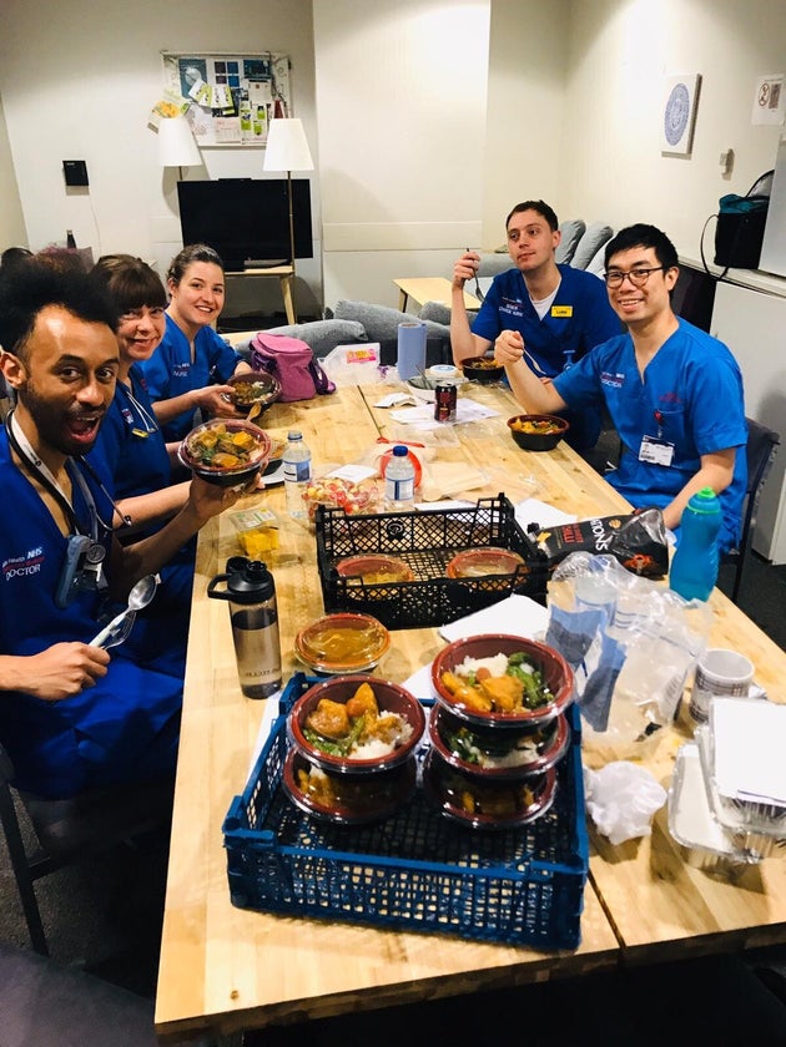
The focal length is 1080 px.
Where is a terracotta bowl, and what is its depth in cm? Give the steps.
Position in the image: (507, 647)
Endpoints: (432, 672), (573, 686)
Size in the image = sqrt((573 - 432)^2 + (686 - 672)^2) = 142 px
Actual size: about 18.0 cm
Distance from the camera = focal length * actual size / size in the image = 1080 * 18.0 / 142 = 136.9 cm
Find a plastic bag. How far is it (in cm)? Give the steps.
Position in the image: (623, 642)
Endpoints: (580, 552), (663, 724)
Size in the image = sqrt((663 - 580)^2 + (724 - 552)^2) = 191 px
Actual size: about 26.2 cm
Distance from the camera = focal length * actual size / size in the image = 1080 * 26.2 / 191 = 148.1 cm
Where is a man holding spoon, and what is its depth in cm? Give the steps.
Position in the image: (535, 309)
Endpoints: (505, 219), (590, 446)
Size in the image = sqrt((590 - 505)^2 + (446 - 219)^2) = 242 px
Actual size: about 65.4 cm
Distance from the camera = focal length * actual size / size in the image = 1080 * 65.4 / 242 = 291.9 cm
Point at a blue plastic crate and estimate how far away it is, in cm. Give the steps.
Position in the image: (406, 863)
Endpoints: (223, 835), (585, 880)
Size in the image = sqrt((585 - 223)^2 + (880 - 835)^2) = 365 px
Actual size: about 42.3 cm
Distance from the camera = focal length * actual size / size in the image = 1080 * 42.3 / 365 = 125.2 cm
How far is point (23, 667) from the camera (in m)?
1.585
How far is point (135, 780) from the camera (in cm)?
173.1
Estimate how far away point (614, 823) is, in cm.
133.2
